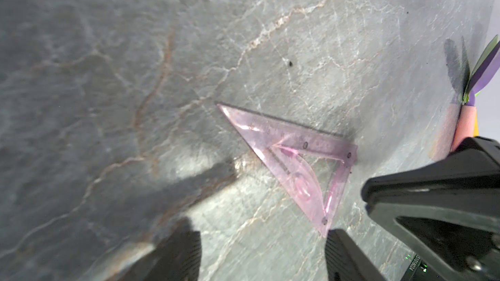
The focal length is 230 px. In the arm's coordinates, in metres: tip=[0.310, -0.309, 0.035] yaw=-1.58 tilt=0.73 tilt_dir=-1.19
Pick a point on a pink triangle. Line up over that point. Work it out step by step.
Pink triangle: at (300, 164)
Going straight down, the gripper lands at: (232, 217)
Error right in the picture ≈ 0.048 m
Error up in the picture ≈ 0.012 m
Picture right, in the arm's axes = (cos(yaw), sin(yaw)) = (cos(-1.58), sin(-1.58)) = (-0.009, -1.000)
Picture up, in the arm's axes = (-sin(yaw), cos(yaw)) = (1.000, -0.009)
Move = error right × picture right + error up × picture up = 0.048 × (-0.009, -1.000) + 0.012 × (1.000, -0.009) = (0.012, -0.048) m
Target = tip + move = (0.310, -0.309) + (0.012, -0.048) = (0.322, -0.357) m
Distance to move = √(0.012² + (-0.048)²) = 0.049 m
Lined up to begin with (within 0.02 m)? 0.049 ≥ 0.02, so no
